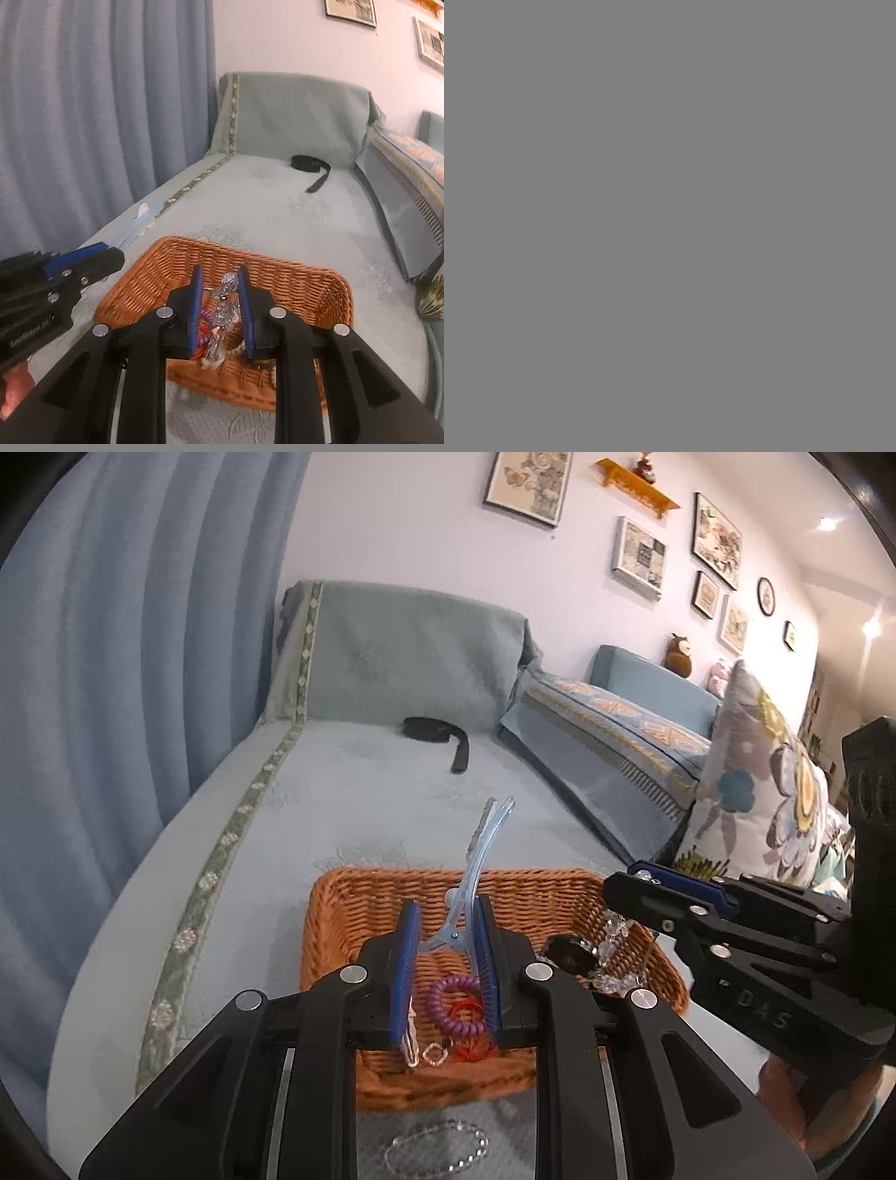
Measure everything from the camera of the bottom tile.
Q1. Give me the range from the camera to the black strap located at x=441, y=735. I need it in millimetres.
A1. The black strap located at x=441, y=735 appears at a camera distance of 940 mm.

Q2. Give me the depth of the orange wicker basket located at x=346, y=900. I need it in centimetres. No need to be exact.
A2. In camera coordinates, the orange wicker basket located at x=346, y=900 has a depth of 27 cm.

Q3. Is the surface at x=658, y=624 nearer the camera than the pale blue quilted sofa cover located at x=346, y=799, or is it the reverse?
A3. Of the two, the surface at x=658, y=624 and the pale blue quilted sofa cover located at x=346, y=799, the one nearest the camera is the pale blue quilted sofa cover located at x=346, y=799.

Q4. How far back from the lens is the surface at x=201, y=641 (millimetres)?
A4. From where the picture was taken, the surface at x=201, y=641 is about 479 mm away.

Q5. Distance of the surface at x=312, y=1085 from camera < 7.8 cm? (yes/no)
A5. Yes

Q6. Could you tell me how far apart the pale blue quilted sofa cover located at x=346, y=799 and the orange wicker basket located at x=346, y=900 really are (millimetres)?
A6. The straight-line distance between the pale blue quilted sofa cover located at x=346, y=799 and the orange wicker basket located at x=346, y=900 is 287 mm.

